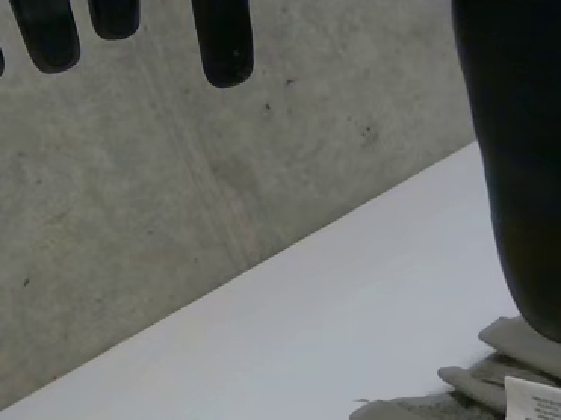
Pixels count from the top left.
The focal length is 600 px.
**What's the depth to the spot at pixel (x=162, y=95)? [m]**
roughly 0.601 m

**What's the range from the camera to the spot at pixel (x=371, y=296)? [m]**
roughly 0.487 m

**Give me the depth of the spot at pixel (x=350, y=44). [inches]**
roughly 27.6 in

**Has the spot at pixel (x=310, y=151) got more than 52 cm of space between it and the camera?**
yes

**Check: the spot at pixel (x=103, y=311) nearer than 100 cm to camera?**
yes

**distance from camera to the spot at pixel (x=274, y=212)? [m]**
roughly 0.667 m

